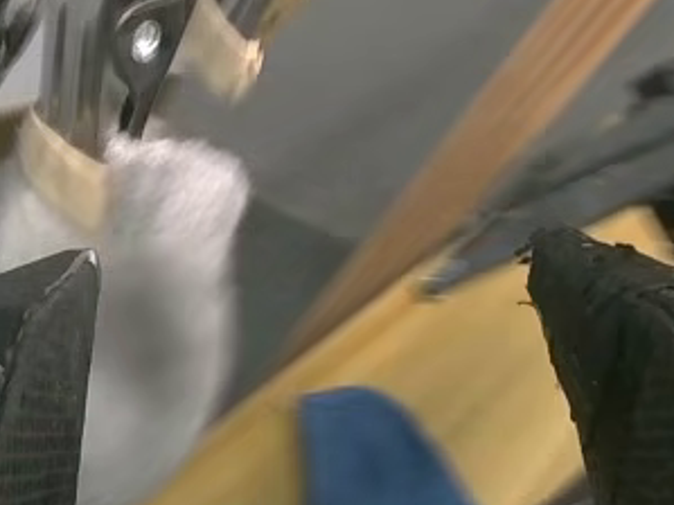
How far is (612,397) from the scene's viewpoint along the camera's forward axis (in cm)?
8.7

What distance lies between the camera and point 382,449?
35.1cm

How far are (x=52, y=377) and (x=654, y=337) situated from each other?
5.3 centimetres

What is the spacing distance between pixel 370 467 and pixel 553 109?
11.53 inches

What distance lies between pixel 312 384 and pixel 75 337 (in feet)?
0.949

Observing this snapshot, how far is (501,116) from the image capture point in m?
0.585

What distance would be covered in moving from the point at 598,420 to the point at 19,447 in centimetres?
5.5

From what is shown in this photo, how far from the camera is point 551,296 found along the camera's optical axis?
10.0 cm

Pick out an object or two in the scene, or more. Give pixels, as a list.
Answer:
- grey knit (147, 271)

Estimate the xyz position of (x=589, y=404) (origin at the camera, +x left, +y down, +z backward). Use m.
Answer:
(-0.025, 0.015, -0.093)

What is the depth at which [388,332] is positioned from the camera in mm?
416

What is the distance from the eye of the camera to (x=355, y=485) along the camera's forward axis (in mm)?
340

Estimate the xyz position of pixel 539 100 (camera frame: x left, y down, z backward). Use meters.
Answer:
(-0.124, -0.095, -0.558)

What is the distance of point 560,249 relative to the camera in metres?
0.100

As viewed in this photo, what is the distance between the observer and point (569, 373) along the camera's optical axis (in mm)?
98
